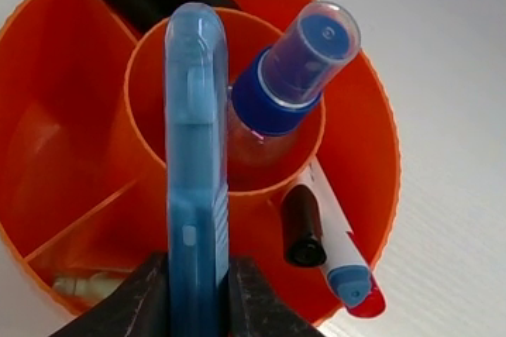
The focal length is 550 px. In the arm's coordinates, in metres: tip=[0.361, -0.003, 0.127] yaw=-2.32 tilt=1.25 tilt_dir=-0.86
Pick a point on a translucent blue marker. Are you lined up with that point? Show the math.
Translucent blue marker: at (195, 37)
Going straight down, the gripper lands at: (200, 264)
Error right in the picture ≈ -0.015 m
Error up in the picture ≈ 0.037 m
Picture right, in the arm's axes = (cos(yaw), sin(yaw)) = (cos(-2.32), sin(-2.32)) = (-0.681, -0.732)
Picture up, in the arm's axes = (-sin(yaw), cos(yaw)) = (0.732, -0.681)
Move = error right × picture right + error up × picture up = -0.015 × (-0.681, -0.732) + 0.037 × (0.732, -0.681) = (0.037, -0.014) m
New position = tip + move = (0.361, -0.003) + (0.037, -0.014) = (0.398, -0.017) m
Distance to move = √(0.037² + (-0.014)²) = 0.040 m
Lined up (within 0.02 m)? 0.040 ≥ 0.02, so no
